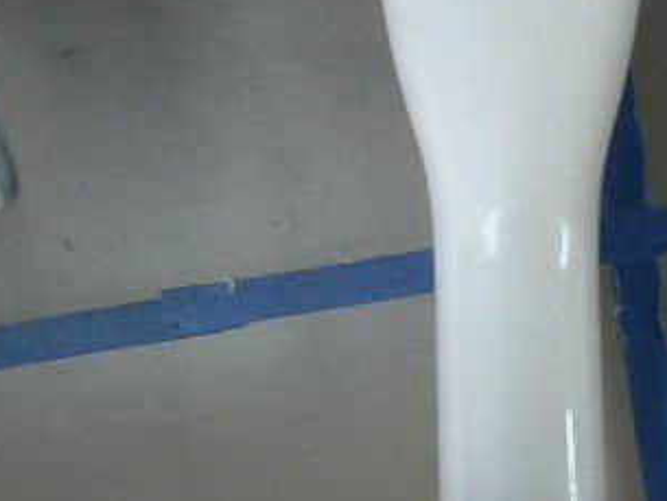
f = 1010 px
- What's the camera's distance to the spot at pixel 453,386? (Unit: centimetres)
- 14.1 cm
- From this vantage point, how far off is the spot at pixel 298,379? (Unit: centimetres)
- 22.8 cm
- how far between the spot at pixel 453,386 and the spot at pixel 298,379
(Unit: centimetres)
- 9.1 cm
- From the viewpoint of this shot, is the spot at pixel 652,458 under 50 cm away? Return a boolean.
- True
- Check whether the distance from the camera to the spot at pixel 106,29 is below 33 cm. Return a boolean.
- True
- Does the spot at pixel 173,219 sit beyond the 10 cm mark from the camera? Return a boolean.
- True
